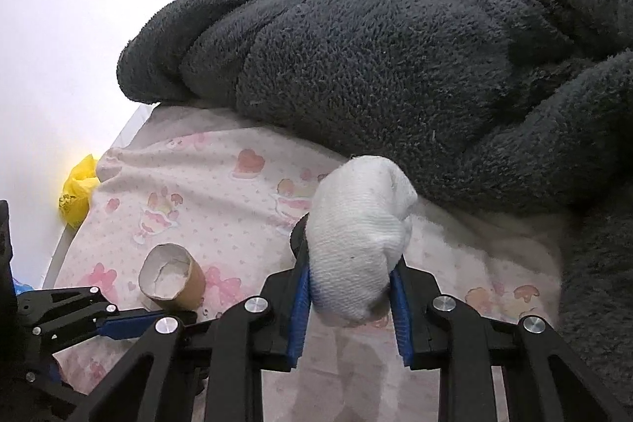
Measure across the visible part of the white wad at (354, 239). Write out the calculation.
Physical size ≈ 3.5 cm
Edges: (305, 229), (404, 250)
Size in pixels = √((404 - 305)² + (250 - 229)²) = 101 px
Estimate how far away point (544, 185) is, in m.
0.143
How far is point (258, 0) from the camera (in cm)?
30.0
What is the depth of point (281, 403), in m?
0.119
